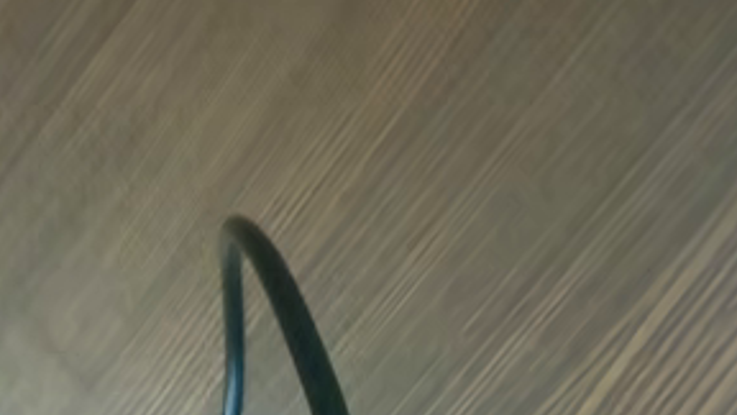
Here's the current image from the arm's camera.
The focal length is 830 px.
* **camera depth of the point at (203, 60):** 36 centimetres.
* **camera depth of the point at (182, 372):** 35 centimetres.
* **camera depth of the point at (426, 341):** 32 centimetres.
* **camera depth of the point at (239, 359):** 34 centimetres.
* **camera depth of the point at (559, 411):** 31 centimetres.
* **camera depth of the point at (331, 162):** 34 centimetres.
